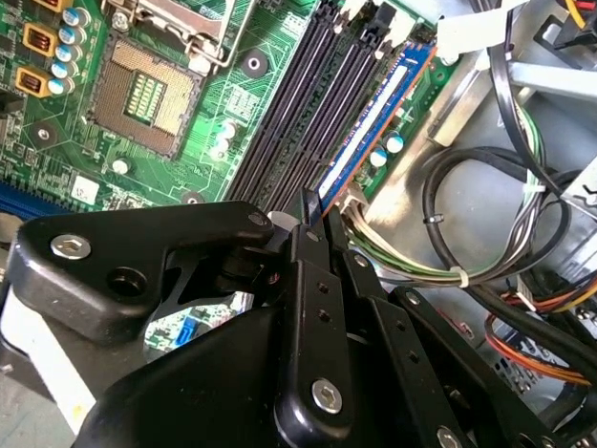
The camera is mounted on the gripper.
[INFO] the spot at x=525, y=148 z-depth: 15 cm.
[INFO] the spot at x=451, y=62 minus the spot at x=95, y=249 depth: 9 cm.
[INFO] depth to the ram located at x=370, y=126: 15 cm.
